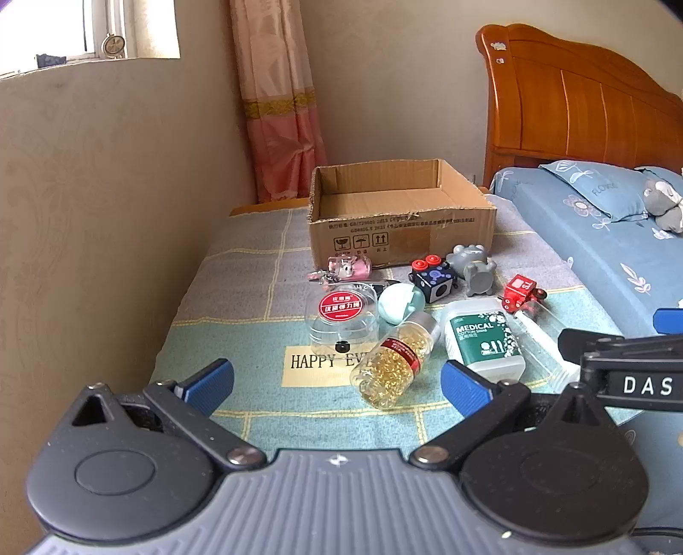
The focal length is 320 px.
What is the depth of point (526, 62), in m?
0.87
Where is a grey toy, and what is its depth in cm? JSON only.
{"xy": [470, 263], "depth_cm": 35.7}
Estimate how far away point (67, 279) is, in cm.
25.8
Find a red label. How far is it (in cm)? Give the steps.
Position in the image: (340, 305)
Edge pixels: (319, 306), (362, 306)
Size in pixels = 362 − 319 = 43 px
Physical size ≈ 4.4 cm
Distance from the camera = focal length × physical size / size in pixels = 320 × 4.4 / 43 = 32.7 cm
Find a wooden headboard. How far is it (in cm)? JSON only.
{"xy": [560, 99], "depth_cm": 91.0}
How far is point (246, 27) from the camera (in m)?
0.67
